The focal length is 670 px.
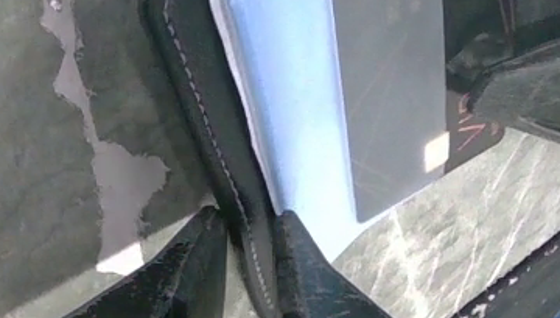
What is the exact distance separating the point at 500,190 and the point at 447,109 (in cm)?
9.3

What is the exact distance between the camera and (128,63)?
0.13 m

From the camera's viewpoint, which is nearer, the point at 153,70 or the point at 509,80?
the point at 153,70

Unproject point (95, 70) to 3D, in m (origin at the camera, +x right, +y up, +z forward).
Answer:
(-0.035, 0.016, 0.125)

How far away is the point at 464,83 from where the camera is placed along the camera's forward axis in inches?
6.52

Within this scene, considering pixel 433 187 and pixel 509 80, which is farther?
pixel 433 187

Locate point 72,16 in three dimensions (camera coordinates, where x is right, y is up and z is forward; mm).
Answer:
(-37, 25, 117)

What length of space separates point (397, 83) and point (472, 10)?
0.083ft

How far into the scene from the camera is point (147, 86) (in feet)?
0.44

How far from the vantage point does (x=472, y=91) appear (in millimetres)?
163

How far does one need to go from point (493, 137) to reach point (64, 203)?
118 millimetres

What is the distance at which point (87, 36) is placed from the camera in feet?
0.40

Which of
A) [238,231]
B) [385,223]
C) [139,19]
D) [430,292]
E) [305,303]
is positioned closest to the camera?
[305,303]

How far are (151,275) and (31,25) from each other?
4.8 cm

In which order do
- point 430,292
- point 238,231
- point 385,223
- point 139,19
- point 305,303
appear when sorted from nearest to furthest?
point 305,303 < point 139,19 < point 238,231 < point 385,223 < point 430,292

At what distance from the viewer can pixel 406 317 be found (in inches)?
9.74

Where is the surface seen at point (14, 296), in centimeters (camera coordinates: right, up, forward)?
(-5.4, -2.8, 13.6)

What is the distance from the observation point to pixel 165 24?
4.58 inches

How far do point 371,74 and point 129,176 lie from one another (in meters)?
0.06

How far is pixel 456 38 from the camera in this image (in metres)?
0.16

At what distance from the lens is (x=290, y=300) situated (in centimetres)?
9.4

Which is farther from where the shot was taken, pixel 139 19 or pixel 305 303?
pixel 139 19

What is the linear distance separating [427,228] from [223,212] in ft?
0.33
